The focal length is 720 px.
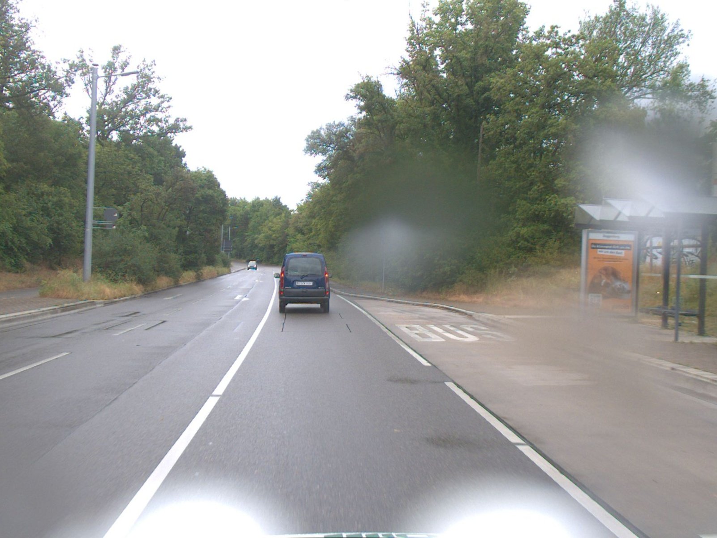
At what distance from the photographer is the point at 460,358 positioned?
11.8 m

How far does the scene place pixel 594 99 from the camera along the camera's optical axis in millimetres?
29843

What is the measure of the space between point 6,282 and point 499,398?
28.4 m

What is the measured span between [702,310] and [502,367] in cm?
854

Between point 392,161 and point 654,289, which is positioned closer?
point 654,289

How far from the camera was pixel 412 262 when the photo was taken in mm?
33624

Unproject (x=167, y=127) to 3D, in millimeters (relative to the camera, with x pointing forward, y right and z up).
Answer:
(76423, -20258, 14384)

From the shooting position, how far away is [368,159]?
38074mm

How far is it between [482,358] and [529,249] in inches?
762

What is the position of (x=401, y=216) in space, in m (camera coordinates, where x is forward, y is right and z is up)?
(37.34, 2.20, 2.56)

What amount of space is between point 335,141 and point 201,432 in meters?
37.1

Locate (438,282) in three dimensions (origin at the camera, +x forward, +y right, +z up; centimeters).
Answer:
(3372, 370, -58)

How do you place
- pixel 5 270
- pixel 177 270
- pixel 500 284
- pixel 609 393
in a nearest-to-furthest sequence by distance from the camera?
pixel 609 393 < pixel 500 284 < pixel 5 270 < pixel 177 270

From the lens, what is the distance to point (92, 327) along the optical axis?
16927 millimetres

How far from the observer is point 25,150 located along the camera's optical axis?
45.6 metres

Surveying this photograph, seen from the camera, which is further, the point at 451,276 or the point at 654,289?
the point at 451,276

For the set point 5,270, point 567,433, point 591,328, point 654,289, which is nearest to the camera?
point 567,433

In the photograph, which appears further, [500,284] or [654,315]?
[500,284]

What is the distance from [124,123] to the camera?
71477mm

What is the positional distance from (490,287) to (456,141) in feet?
42.0

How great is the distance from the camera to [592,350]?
12909 millimetres

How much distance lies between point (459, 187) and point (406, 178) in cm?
433

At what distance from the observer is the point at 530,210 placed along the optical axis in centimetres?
3022
